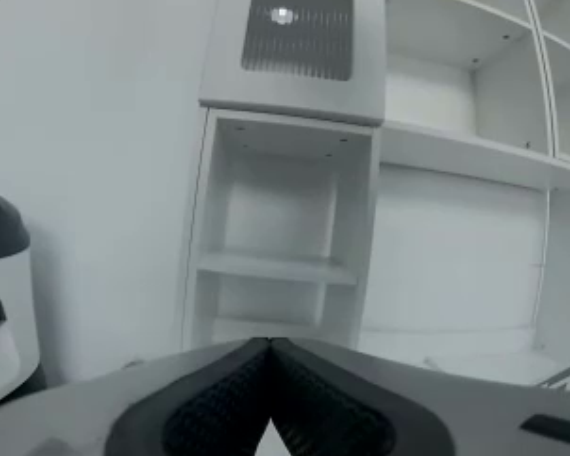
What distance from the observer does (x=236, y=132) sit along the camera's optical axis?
491 mm

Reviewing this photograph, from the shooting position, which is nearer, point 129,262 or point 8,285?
point 8,285

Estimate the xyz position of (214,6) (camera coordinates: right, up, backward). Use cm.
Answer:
(-18.8, 61.1, -63.6)

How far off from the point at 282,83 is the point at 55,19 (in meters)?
0.912

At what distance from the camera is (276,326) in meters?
0.668

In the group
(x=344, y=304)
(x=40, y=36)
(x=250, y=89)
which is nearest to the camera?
(x=250, y=89)

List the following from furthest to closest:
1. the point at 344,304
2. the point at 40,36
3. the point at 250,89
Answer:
the point at 40,36
the point at 344,304
the point at 250,89

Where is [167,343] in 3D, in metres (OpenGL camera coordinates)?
(-0.302, -0.308, -0.686)

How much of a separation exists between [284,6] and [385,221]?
1.719 feet

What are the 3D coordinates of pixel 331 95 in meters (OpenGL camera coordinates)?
(0.073, 0.201, -0.404)

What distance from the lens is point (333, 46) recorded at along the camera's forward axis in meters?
0.404

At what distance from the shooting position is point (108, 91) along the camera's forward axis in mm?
647

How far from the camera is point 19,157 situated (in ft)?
2.136

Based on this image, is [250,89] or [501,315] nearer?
[250,89]

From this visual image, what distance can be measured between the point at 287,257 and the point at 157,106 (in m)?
0.507

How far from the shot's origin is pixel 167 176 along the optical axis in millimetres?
665

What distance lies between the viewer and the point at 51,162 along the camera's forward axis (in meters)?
0.655

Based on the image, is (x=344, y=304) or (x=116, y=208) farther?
(x=116, y=208)

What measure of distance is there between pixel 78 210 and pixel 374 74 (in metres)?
0.779

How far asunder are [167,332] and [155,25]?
84.9 centimetres

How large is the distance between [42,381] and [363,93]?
922mm

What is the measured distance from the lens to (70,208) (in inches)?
26.13

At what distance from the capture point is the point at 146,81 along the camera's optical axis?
0.648 metres
